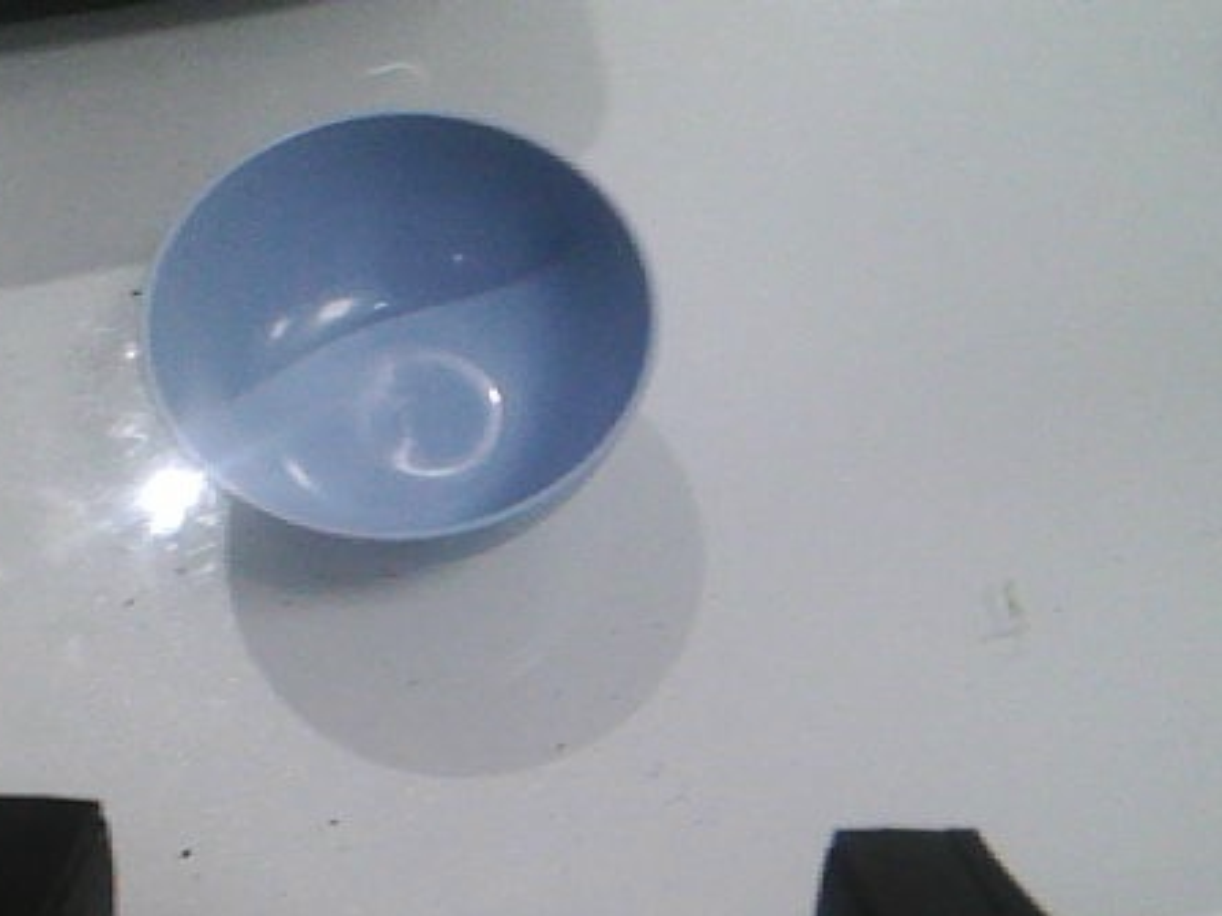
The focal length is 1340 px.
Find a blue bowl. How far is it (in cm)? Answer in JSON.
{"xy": [403, 313], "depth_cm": 40.9}
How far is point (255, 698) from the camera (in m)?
0.36
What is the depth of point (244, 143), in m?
0.45
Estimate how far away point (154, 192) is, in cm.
43.6
